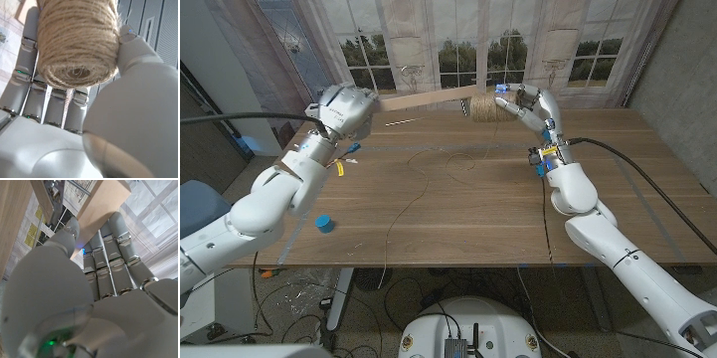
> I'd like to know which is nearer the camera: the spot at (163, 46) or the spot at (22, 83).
spot at (22, 83)
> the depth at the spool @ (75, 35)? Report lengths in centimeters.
8.0
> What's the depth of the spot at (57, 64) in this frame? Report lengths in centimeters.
7.9
